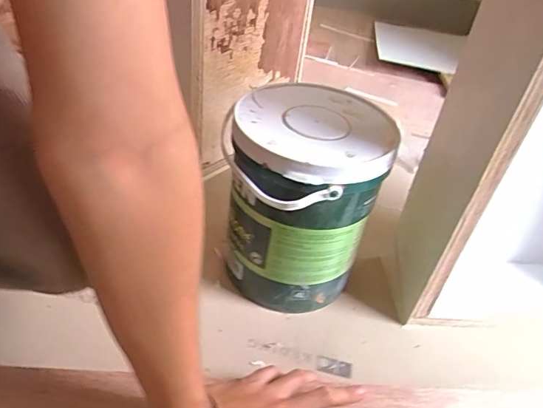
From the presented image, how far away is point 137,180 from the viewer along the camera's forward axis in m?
0.216

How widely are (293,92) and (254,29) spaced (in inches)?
7.64

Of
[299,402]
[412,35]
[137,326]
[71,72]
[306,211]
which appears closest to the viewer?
[71,72]

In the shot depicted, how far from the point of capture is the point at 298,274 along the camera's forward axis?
0.486 meters

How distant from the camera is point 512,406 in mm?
452

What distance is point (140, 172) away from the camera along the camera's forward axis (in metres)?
0.217

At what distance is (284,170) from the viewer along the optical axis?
15.80 inches

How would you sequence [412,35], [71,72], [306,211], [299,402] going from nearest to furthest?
[71,72], [299,402], [306,211], [412,35]

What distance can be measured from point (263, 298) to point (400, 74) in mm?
848

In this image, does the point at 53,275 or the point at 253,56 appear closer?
the point at 53,275

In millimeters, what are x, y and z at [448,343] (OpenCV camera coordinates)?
(209, 164, 527)

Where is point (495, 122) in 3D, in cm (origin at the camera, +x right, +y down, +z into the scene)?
(19.7, -7.2, 39.7)

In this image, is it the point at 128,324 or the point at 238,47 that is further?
the point at 238,47

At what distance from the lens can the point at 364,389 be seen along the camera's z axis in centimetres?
41.5

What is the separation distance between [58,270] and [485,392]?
434 millimetres

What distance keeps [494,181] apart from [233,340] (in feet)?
1.012

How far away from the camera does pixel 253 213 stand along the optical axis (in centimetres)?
46.5

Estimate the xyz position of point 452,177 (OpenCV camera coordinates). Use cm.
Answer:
(18.9, -2.8, 47.0)

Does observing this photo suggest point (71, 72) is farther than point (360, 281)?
No

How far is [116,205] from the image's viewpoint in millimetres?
213

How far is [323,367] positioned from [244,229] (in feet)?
0.569

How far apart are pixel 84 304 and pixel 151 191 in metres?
0.343

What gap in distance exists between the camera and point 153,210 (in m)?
0.225
